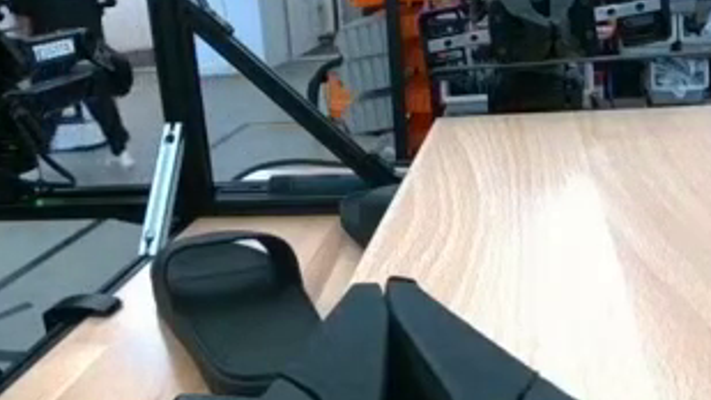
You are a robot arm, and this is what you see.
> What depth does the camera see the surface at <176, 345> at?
0.52 metres
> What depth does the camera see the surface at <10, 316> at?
2.37 metres
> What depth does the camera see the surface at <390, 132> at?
2.44 metres
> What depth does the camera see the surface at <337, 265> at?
0.64 metres
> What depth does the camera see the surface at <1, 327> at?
2.29 metres
